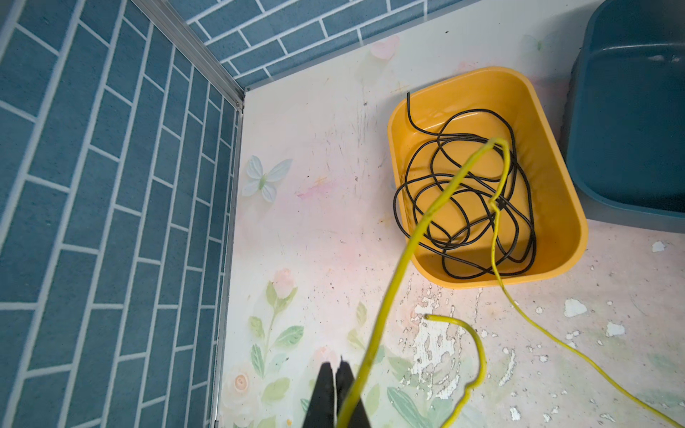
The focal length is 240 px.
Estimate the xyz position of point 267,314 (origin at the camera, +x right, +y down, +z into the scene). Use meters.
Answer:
(-0.109, 0.125, 0.398)

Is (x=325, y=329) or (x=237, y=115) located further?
(x=237, y=115)

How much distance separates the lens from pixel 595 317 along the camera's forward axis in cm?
25.7

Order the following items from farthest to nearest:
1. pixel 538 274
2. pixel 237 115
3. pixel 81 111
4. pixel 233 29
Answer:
pixel 237 115 > pixel 233 29 > pixel 81 111 > pixel 538 274

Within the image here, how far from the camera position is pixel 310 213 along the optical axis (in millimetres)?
415

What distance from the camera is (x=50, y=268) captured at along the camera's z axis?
0.27 meters

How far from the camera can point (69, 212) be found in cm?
28.8

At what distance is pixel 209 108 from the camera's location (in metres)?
0.52

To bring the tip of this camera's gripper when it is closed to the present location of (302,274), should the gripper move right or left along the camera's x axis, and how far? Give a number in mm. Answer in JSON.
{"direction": "left", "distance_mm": 49}

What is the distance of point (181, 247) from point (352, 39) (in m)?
0.51

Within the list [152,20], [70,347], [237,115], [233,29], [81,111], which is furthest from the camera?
[237,115]

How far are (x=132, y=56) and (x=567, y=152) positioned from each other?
1.986 feet

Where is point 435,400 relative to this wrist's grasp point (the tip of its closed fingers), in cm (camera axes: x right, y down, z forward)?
(12.5, 13.7, 19.6)

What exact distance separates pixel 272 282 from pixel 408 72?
41.0cm

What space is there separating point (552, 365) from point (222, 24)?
70.7cm

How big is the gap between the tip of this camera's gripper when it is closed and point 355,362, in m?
0.27

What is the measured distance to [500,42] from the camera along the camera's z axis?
1.202 feet

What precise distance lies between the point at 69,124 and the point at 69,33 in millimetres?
117

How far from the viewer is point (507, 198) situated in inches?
12.12

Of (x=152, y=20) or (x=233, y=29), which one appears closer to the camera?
(x=152, y=20)

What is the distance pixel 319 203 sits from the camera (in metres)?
0.41

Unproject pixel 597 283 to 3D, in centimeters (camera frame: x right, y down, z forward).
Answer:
(29.0, 5.0, 26.3)

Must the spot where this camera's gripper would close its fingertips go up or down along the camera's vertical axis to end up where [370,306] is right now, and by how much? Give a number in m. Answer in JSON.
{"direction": "down", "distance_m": 0.046}

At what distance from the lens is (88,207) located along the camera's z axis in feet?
1.00

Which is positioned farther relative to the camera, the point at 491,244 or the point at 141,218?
the point at 141,218

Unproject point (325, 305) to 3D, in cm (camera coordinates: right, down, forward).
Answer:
(-1.1, 10.3, 36.6)

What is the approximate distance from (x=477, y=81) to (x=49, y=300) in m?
0.56
